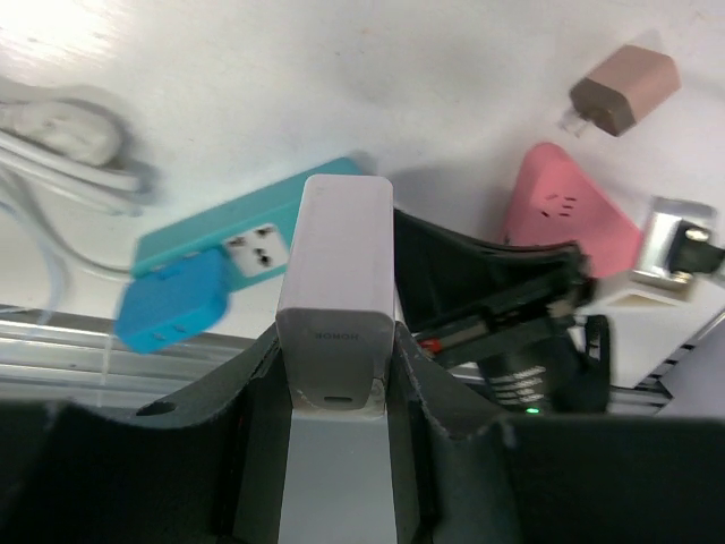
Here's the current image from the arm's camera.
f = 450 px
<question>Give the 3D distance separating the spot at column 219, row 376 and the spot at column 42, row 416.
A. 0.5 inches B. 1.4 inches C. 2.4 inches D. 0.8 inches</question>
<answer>C</answer>
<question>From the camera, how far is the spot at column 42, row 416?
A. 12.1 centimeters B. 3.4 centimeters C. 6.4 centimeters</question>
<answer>B</answer>
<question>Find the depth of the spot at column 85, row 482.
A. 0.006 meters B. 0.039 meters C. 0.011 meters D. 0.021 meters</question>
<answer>B</answer>
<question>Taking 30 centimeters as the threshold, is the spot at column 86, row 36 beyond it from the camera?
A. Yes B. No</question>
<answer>B</answer>
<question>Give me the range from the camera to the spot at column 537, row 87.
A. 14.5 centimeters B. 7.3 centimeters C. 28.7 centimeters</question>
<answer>C</answer>
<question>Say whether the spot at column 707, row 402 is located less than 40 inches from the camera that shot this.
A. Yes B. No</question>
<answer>A</answer>
